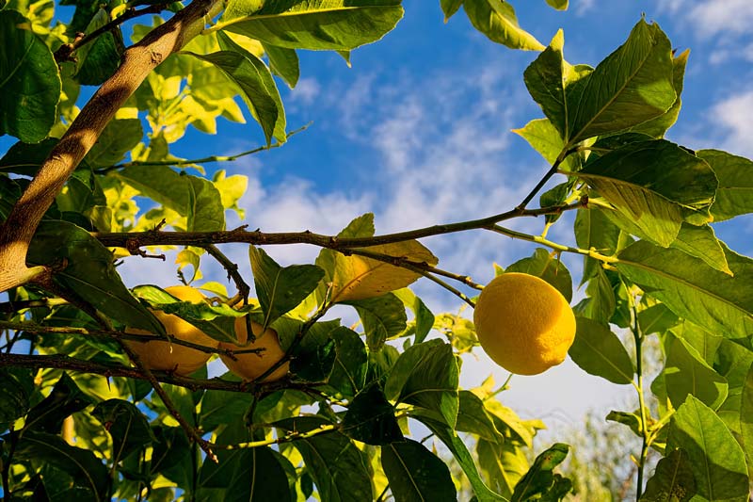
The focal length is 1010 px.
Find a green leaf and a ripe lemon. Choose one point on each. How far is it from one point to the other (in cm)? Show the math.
Green leaf: at (654, 186), depth ≈ 65.5 cm
Ripe lemon: at (523, 323), depth ≈ 73.6 cm
Difference across the image ≈ 12.0 cm
Depth difference = 73.6 − 65.5 = 8.1 cm
Distance = √(difference across the image² + depth difference²) = √(12.0² + 8.1²) = 14.5 cm
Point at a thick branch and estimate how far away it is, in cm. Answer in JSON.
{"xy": [307, 235], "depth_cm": 64.4}
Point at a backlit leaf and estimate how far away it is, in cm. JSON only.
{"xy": [88, 272], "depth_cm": 61.1}
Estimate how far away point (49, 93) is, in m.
0.650
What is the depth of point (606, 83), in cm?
66.6
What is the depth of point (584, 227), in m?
0.928
